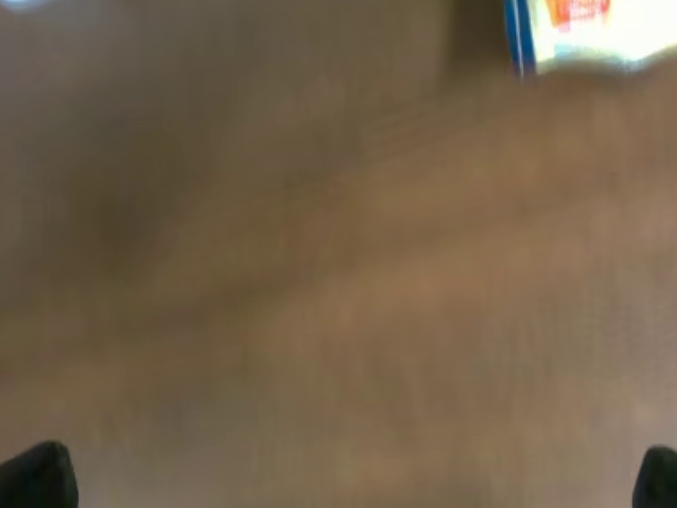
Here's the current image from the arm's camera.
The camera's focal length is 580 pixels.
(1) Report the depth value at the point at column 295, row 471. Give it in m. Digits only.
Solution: 0.342
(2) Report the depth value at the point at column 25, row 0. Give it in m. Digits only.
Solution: 0.531
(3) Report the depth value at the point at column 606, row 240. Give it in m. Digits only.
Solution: 0.315
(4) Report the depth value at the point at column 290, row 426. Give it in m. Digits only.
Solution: 0.349
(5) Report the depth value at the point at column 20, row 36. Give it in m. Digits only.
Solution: 0.521
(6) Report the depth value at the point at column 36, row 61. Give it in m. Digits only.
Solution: 0.506
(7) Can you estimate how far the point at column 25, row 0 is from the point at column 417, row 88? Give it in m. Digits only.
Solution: 0.387
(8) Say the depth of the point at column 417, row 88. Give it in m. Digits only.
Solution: 0.377
